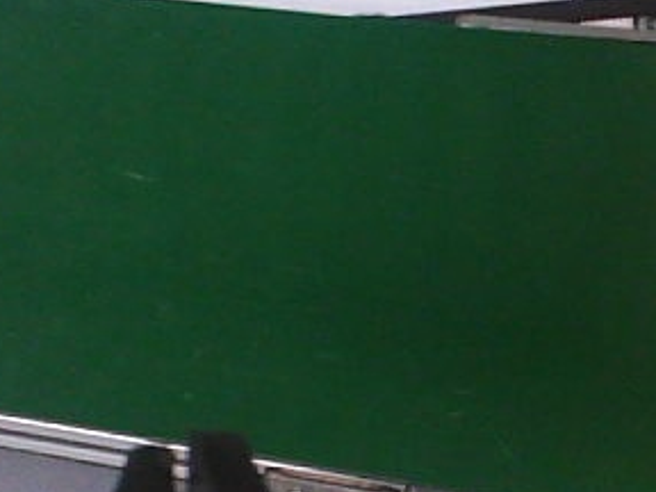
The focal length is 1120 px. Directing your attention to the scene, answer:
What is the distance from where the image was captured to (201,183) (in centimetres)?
31.5

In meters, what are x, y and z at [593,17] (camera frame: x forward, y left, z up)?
(0.354, -0.079, 0.070)

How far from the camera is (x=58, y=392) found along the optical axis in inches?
11.06

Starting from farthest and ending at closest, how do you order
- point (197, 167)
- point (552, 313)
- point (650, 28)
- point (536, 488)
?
point (650, 28), point (197, 167), point (552, 313), point (536, 488)

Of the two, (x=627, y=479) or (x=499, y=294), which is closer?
(x=627, y=479)

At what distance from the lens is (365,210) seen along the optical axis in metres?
0.311

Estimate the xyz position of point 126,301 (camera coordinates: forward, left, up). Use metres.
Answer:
(0.295, 0.053, -0.015)

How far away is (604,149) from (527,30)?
0.046 m

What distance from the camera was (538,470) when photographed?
0.274 meters

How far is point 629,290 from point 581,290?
0.038ft

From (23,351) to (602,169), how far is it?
16.4cm

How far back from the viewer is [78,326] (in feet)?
0.953

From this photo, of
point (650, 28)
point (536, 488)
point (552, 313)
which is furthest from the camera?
point (650, 28)

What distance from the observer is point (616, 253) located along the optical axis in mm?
306

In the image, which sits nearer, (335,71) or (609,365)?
(609,365)

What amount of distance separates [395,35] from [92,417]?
14.9 centimetres

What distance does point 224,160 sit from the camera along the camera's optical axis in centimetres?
31.9

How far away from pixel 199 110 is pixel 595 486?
14.8 centimetres

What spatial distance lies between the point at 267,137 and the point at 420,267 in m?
0.059

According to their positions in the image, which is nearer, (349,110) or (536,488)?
(536,488)

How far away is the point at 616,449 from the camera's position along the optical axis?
27.7cm

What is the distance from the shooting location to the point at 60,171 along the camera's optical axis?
1.038 ft

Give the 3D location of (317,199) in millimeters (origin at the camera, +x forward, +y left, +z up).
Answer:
(313, 3, 13)
